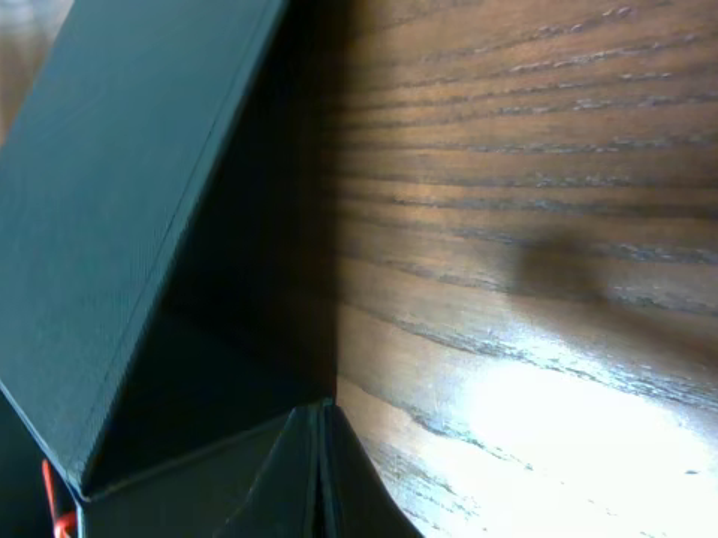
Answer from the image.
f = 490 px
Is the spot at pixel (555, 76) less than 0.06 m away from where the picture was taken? no
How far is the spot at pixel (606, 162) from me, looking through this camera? 10.2 cm
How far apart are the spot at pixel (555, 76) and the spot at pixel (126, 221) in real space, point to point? 10.7 cm
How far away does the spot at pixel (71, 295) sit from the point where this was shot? 12.5 cm
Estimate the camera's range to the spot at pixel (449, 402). 13.3 cm
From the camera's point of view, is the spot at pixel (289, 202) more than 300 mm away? no
